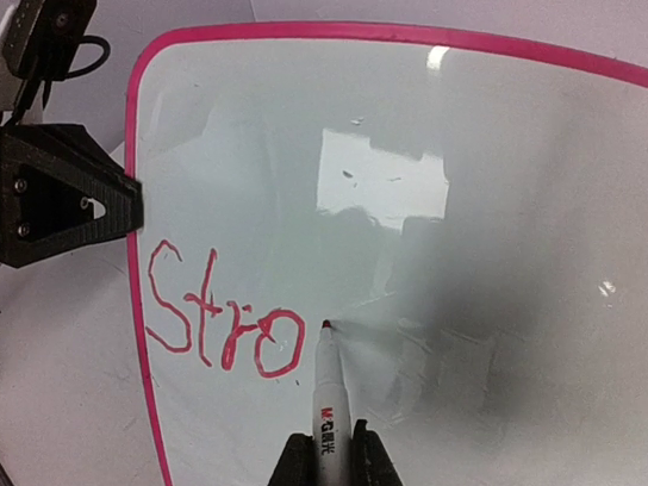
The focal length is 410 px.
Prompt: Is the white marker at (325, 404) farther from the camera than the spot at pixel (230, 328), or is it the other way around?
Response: spot at pixel (230, 328)

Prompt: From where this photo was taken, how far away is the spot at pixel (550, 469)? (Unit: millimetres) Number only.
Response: 132

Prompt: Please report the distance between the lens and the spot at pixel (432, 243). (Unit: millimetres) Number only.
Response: 129

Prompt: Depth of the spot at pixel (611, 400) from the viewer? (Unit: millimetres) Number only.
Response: 118

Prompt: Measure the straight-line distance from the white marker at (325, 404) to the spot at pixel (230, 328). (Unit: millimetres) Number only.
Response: 82

